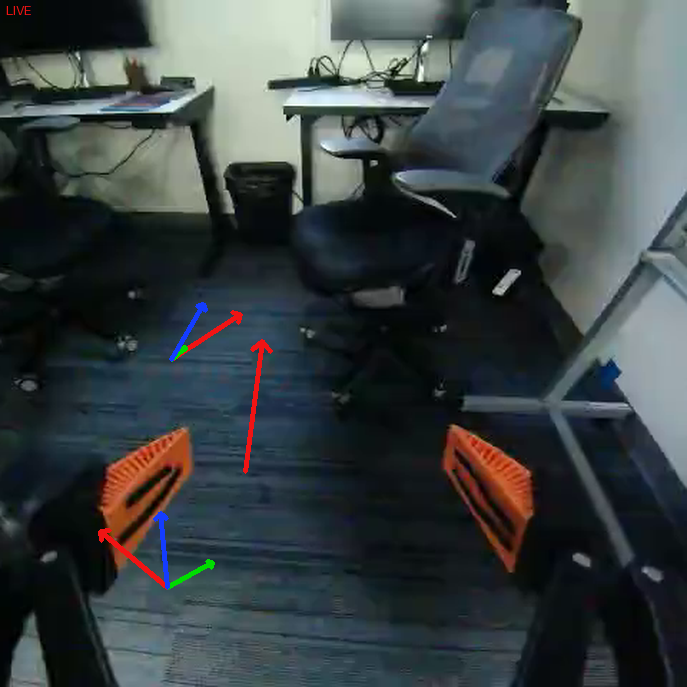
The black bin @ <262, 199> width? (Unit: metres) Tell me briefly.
The black bin @ <262, 199> has a width of 0.32 meters.
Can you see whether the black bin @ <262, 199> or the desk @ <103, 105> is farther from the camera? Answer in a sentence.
Of the black bin @ <262, 199> and the desk @ <103, 105>, the more distant from the viewpoint is the black bin.
